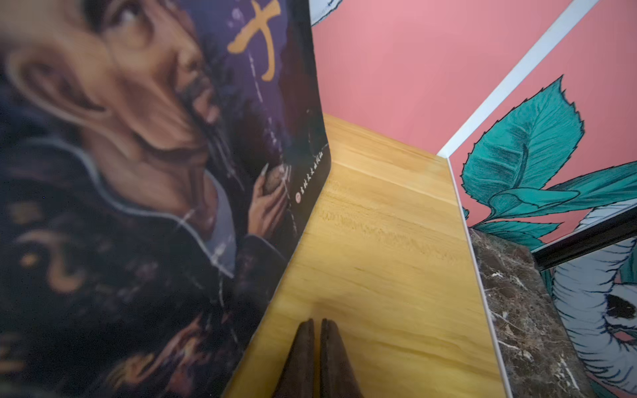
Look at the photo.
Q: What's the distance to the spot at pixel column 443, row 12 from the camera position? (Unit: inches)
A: 10.4 inches.
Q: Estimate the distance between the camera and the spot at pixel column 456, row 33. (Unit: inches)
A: 10.8 inches.
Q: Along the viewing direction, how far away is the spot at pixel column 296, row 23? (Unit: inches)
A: 4.1 inches.
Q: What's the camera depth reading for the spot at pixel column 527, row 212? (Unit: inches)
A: 17.6 inches.
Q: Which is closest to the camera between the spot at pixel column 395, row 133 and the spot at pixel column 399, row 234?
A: The spot at pixel column 399, row 234.
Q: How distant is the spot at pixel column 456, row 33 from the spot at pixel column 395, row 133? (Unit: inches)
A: 5.5 inches.
